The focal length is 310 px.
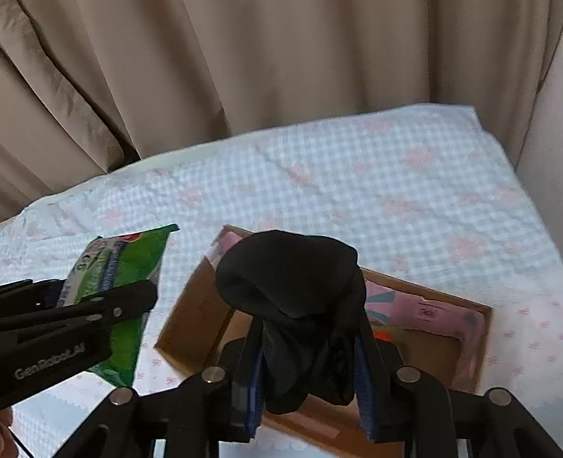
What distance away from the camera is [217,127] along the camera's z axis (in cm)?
75.9

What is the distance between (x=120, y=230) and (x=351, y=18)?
606 millimetres

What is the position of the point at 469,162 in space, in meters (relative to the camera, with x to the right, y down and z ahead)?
(0.300, -0.110, 0.424)

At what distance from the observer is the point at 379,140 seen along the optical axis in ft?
1.525

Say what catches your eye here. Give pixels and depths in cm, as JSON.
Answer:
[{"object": "bunched black cloth", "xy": [292, 281], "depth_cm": 10.3}]

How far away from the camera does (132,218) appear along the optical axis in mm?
563

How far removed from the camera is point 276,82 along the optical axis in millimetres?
610

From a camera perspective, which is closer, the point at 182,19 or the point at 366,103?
the point at 182,19

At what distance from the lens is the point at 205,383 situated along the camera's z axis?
0.077 metres

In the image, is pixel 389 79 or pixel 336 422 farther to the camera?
pixel 389 79

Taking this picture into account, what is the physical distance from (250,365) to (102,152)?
81.0 centimetres

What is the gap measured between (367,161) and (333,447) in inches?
15.59

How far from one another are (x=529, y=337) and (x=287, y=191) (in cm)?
40.5

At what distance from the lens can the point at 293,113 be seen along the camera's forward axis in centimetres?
66.4

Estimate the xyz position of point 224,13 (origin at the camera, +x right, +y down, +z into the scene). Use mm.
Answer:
(-116, -403, 470)

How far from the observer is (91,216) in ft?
2.051

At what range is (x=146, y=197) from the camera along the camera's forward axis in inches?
22.11

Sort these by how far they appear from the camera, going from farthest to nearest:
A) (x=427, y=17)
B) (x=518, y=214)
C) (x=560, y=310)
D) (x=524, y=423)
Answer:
(x=427, y=17)
(x=518, y=214)
(x=560, y=310)
(x=524, y=423)
